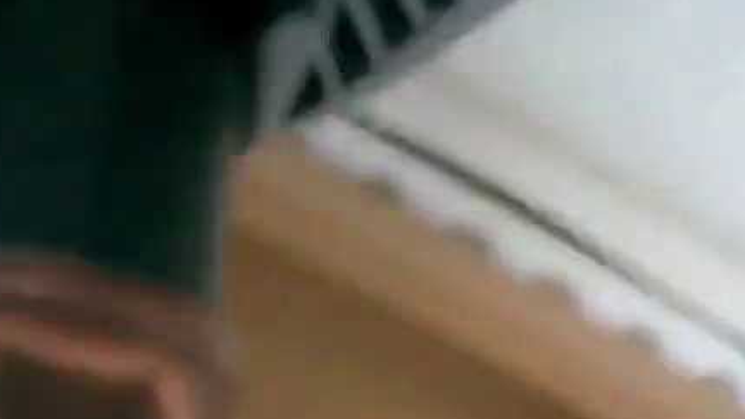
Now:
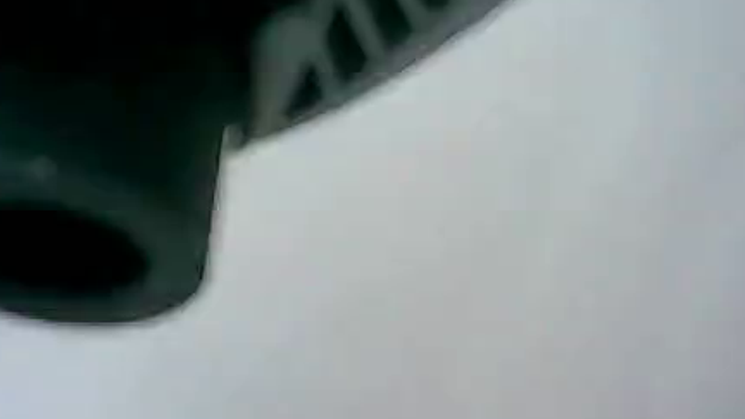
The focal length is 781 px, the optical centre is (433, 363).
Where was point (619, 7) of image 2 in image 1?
out of view
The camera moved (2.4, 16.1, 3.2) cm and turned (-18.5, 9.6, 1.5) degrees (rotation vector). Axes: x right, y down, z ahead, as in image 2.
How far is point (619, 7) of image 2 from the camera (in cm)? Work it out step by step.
Same point in image 1: out of view, so can't triangulate
Estimated depth ≈ 23.5 cm
